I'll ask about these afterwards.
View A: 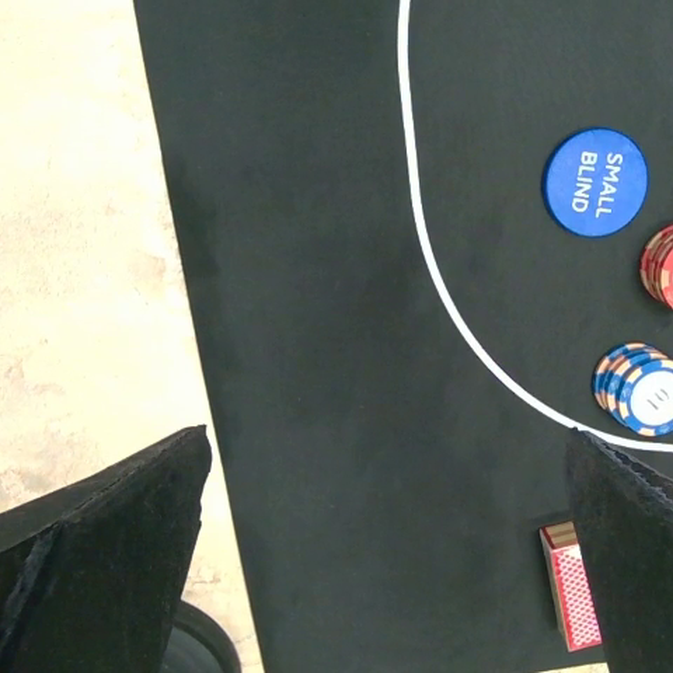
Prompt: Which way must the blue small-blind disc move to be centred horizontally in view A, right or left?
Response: left

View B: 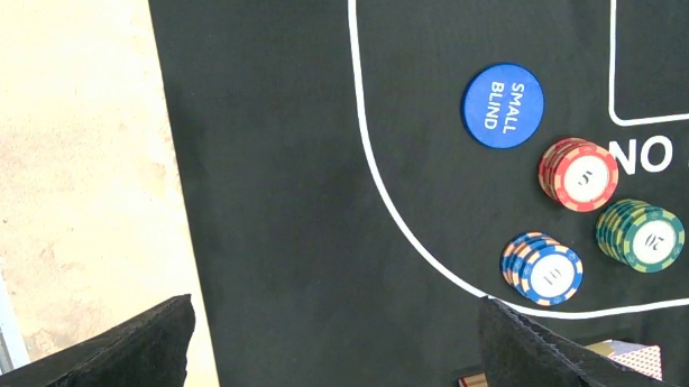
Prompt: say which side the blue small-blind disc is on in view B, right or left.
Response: right

